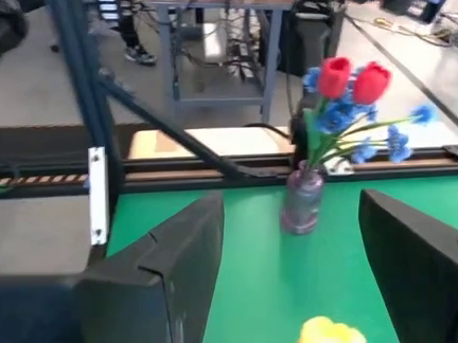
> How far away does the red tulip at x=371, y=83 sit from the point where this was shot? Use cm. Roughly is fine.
34
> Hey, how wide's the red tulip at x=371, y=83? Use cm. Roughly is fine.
4
